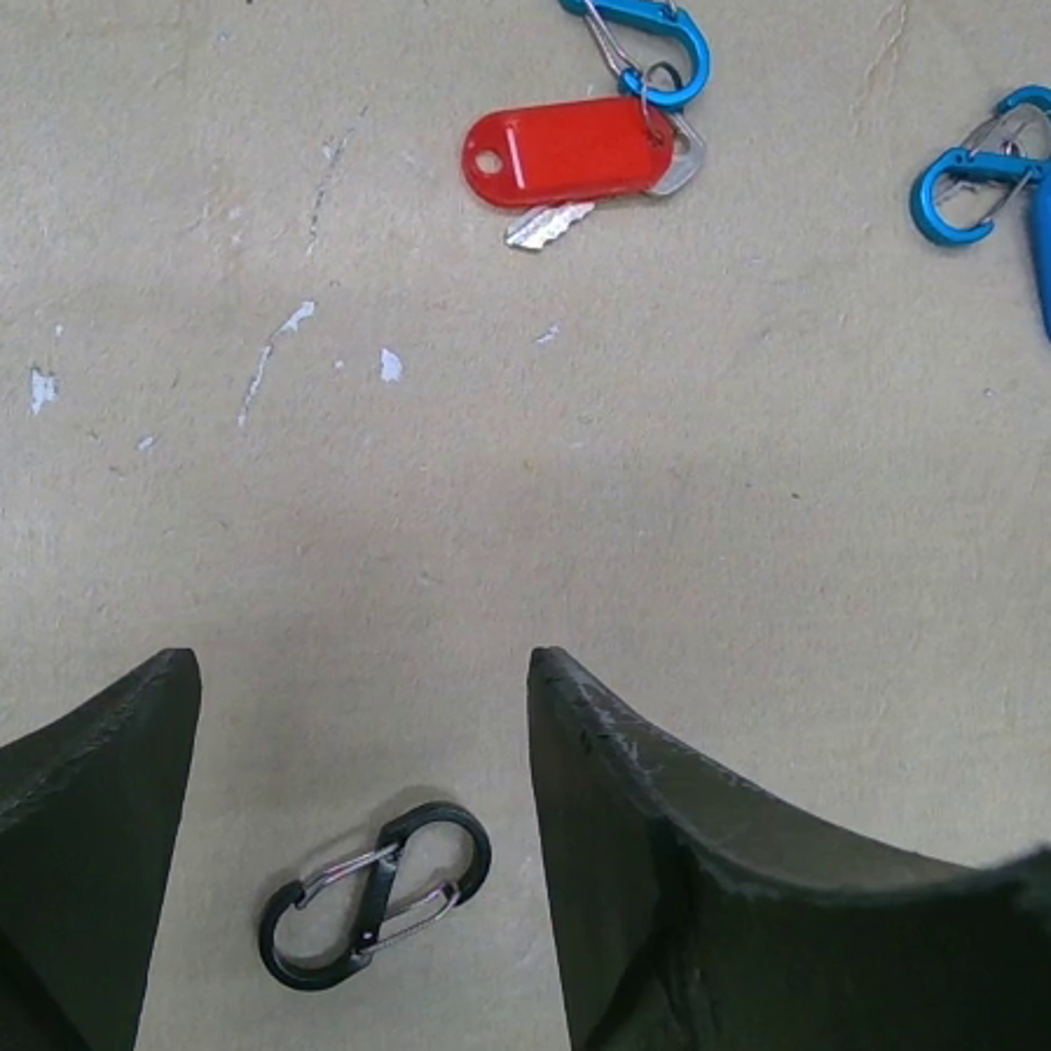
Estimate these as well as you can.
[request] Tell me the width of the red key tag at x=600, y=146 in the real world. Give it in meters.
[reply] 0.022 m
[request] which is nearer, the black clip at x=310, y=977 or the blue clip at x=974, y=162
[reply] The black clip
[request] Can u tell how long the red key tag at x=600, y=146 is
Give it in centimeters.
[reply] 4.9 cm
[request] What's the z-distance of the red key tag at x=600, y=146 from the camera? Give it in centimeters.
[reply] 20.3 cm
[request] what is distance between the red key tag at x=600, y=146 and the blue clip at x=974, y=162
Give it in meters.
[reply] 0.100 m
